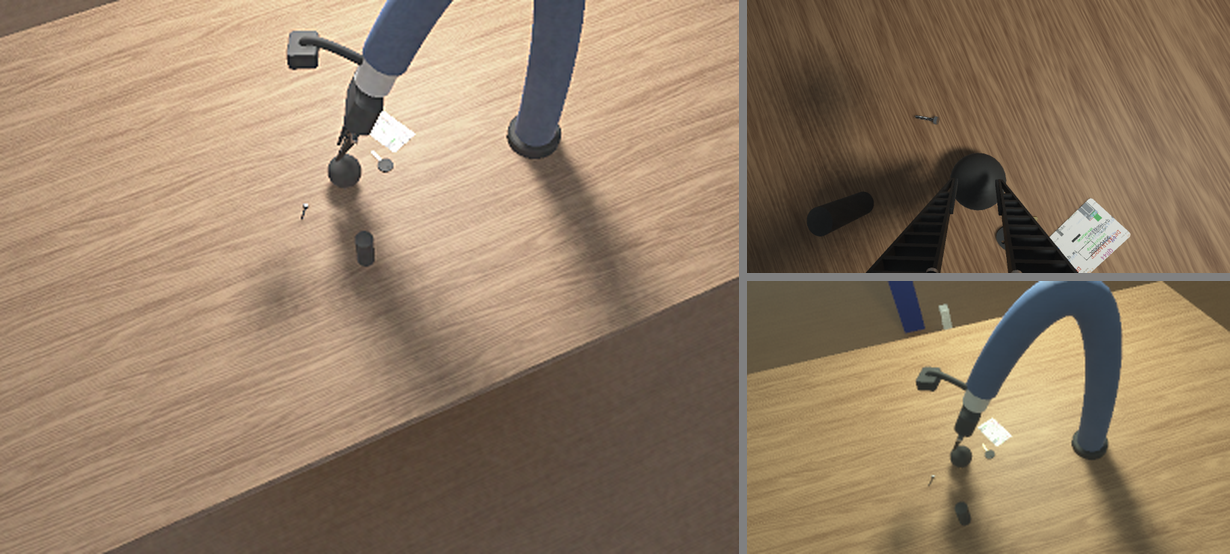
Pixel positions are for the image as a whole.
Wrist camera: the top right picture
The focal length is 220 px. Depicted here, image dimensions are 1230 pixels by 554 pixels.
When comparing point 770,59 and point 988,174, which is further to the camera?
point 770,59

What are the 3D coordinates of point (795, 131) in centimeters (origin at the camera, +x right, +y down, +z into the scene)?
(-25.4, -0.7, 27.2)

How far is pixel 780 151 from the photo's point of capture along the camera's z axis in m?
0.273

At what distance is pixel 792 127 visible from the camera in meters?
0.272

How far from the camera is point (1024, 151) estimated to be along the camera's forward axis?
0.797 ft

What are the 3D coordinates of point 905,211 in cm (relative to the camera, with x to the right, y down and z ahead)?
(-10.2, 9.1, 25.5)

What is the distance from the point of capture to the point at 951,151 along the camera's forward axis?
0.251 m

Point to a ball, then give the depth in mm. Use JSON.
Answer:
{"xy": [978, 180], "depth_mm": 191}

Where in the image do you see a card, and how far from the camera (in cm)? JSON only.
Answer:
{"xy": [1090, 237], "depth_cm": 23.4}

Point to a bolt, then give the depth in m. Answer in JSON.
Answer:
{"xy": [933, 120], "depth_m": 0.244}

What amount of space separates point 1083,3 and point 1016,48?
83 millimetres

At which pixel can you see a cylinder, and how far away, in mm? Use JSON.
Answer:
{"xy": [839, 213], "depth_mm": 206}

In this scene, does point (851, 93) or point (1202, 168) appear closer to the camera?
point (1202, 168)

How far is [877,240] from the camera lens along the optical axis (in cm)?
25.7

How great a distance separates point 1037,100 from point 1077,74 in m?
0.050

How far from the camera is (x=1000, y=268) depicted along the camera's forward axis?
0.795ft

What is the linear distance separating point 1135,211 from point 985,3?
279mm

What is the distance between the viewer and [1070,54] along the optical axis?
240 mm

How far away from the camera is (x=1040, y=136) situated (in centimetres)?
24.1

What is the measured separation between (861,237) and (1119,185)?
0.999ft

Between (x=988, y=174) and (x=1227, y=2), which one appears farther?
(x=1227, y=2)
